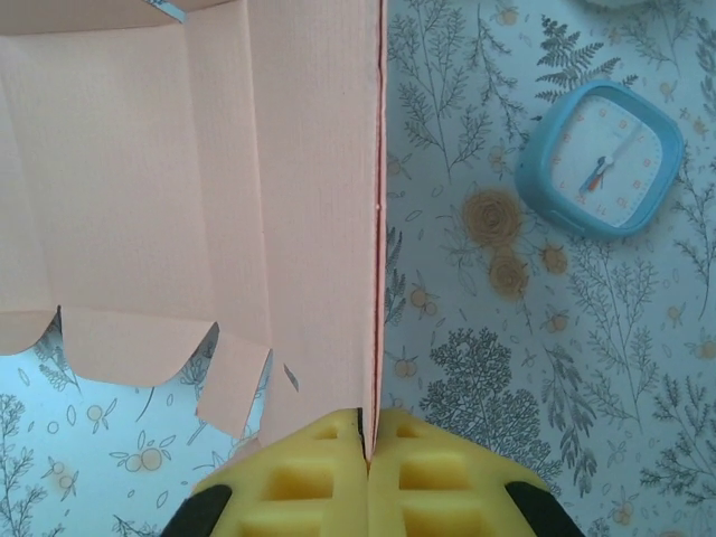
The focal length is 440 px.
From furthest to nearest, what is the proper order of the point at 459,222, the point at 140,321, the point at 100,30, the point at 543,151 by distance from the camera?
the point at 459,222, the point at 543,151, the point at 140,321, the point at 100,30

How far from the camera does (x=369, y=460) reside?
7.1cm

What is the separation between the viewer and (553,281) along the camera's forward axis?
314 millimetres

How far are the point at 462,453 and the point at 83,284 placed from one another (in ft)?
0.746

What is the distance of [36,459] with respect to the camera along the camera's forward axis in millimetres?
245

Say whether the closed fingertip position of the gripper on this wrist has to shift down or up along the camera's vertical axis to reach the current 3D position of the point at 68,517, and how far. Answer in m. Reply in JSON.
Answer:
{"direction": "down", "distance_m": 0.106}

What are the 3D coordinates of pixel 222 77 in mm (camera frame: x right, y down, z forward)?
(-59, -80, 183)

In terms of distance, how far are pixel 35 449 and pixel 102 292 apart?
10.3 centimetres

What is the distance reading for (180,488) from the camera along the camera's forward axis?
0.258 m

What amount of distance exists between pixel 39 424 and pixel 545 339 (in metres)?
0.323

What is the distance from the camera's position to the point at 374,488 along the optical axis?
6.2cm

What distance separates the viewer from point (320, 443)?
7.5cm

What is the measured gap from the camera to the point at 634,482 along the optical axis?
1.035 feet

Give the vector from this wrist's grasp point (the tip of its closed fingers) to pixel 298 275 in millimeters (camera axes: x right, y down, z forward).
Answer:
(-24, -33, 63)

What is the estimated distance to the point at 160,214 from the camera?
21.1 cm

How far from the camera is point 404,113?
30.2 cm

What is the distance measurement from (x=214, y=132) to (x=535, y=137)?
214 mm

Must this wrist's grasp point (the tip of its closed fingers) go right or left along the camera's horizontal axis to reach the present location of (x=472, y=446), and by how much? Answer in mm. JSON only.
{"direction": "right", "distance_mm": 18}

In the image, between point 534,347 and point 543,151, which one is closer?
point 543,151

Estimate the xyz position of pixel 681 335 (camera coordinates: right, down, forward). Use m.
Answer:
(0.246, 0.051, 0.332)

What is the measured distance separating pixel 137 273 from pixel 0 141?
0.087m

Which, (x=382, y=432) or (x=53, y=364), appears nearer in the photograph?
(x=382, y=432)

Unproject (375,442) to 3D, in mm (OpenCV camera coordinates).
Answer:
(2, 30, 74)

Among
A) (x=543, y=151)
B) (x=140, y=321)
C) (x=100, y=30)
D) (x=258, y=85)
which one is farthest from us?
(x=543, y=151)

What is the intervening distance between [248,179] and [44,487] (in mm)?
215

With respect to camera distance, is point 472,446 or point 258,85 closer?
point 472,446

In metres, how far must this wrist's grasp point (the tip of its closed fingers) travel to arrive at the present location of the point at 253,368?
0.128
